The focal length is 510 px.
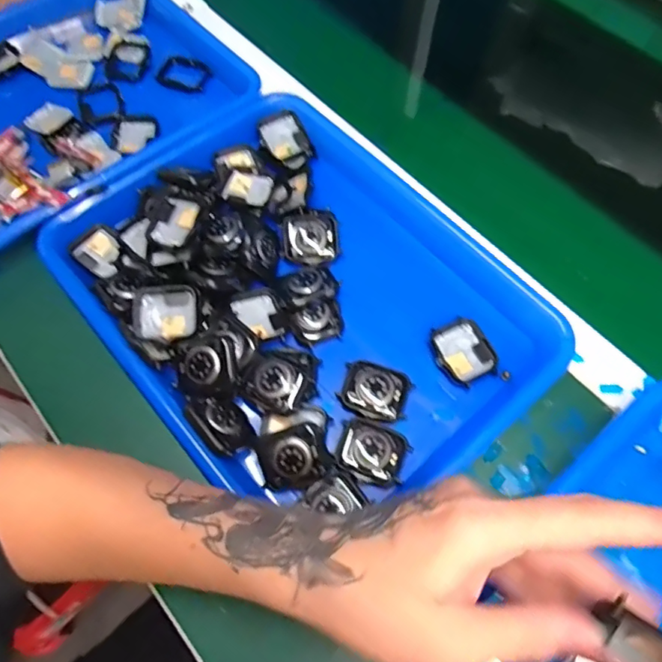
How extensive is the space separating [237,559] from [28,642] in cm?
80.6

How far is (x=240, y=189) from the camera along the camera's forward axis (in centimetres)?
41.1

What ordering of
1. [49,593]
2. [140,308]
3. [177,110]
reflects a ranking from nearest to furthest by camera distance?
[140,308] → [177,110] → [49,593]

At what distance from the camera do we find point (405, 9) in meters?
0.808

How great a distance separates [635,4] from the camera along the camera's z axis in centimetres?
69.9

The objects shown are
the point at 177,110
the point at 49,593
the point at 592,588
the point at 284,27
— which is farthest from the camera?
the point at 49,593

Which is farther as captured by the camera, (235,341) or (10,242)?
(10,242)

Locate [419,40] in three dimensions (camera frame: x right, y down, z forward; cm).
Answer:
(14.9, -48.6, 86.0)

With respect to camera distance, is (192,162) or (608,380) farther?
(192,162)

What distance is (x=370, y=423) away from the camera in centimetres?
34.2

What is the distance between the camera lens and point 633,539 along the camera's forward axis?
0.607 ft

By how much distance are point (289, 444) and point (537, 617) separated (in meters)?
0.163

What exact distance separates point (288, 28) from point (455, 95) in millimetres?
419

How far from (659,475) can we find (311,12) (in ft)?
2.303

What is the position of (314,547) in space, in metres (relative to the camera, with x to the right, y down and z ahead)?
(-0.007, 0.094, 0.223)

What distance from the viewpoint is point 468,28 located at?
3.064ft

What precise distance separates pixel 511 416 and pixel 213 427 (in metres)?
0.190

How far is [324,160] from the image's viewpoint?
431 mm

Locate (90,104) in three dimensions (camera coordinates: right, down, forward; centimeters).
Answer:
(-21.3, -20.1, 45.6)

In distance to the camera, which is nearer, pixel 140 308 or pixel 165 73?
pixel 140 308

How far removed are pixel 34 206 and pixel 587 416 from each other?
1.431 feet

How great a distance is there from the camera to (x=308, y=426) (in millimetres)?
324

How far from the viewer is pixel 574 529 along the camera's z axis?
0.620 ft
